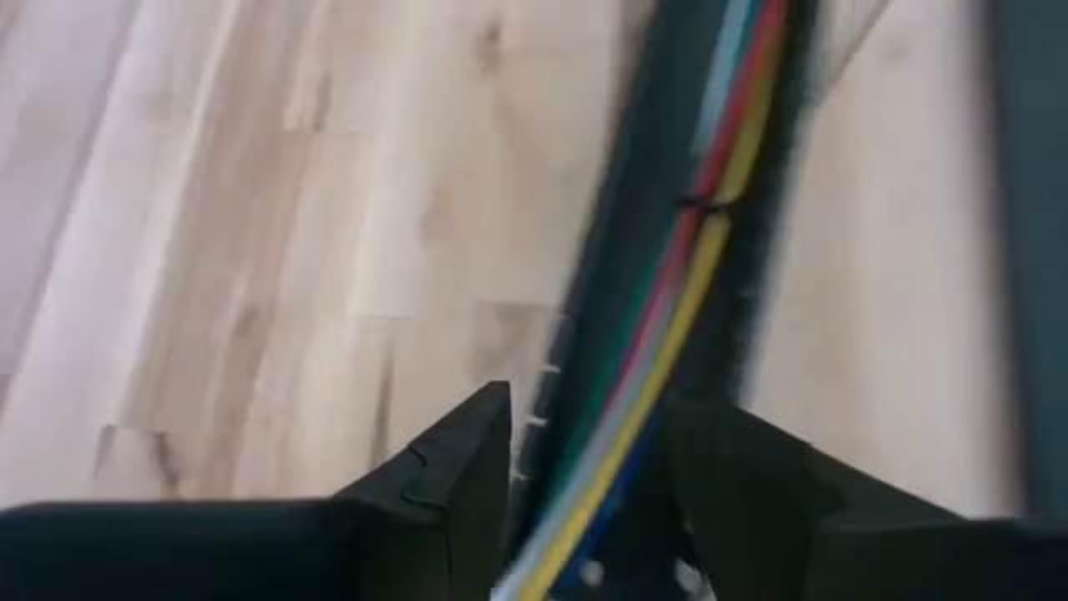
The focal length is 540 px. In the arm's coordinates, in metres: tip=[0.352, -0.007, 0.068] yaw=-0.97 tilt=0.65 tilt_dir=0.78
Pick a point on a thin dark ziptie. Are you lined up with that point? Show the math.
Thin dark ziptie: pixel (710, 204)
Going straight down, the gripper lands at: (601, 421)
Offset right in the picture ≈ 0.040 m
Offset up in the picture ≈ 0.072 m
Picture right, in the arm's axes = (cos(yaw), sin(yaw)) = (cos(-0.97), sin(-0.97)) = (0.565, -0.825)
Picture up, in the arm's axes = (-sin(yaw), cos(yaw)) = (0.825, 0.565)
Move = offset right × picture right + offset up × picture up = 0.040 × (0.565, -0.825) + 0.072 × (0.825, 0.565) = (0.082, 0.008) m
Target = tip + move = (0.352, -0.007) + (0.082, 0.008) = (0.434, 0.001) m
Length of the move = √(0.082² + 0.008²) = 0.082 m
Lined up (within 0.02 m)? 0.082 ≥ 0.02, so no
